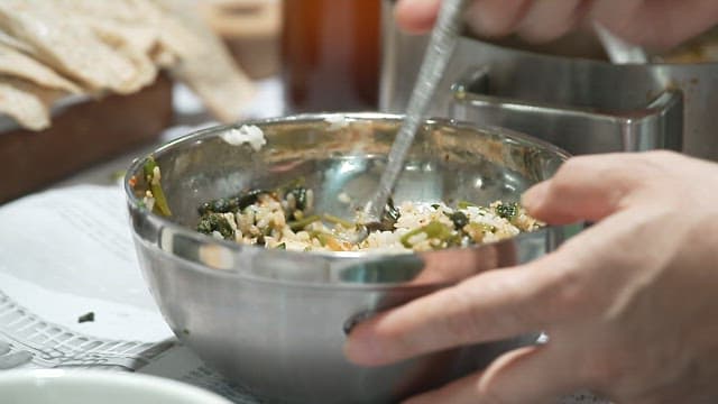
At its longest, the rice and greens mixture at (334, 232) measures roughly 147mm.
From one end to the other, the metal pot handle at (571, 118) is roughly 94mm.
The rice and greens mixture at (334, 232) lies at a distance from the green leafy vegetable at (156, 186) of about 77mm.
The camera sees the rice and greens mixture at (334, 232) at a depth of 614mm.
In this image, the depth of the metal pot handle at (571, 118) is roughly 639mm.
